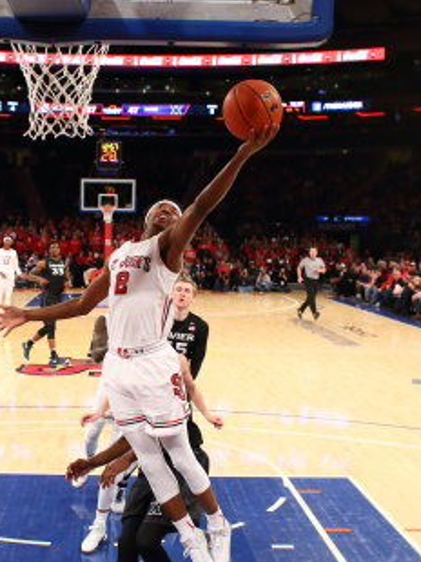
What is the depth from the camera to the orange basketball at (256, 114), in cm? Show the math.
Opposite edges: (221, 109), (283, 109)
Physical size across the view: about 28.4 cm
Size in pixels = 283 - 221 = 62 px
Focal length: about 770 px
Distance = focal length * physical size / size in pixels = 770 * 28.4 / 62 = 352.7 cm
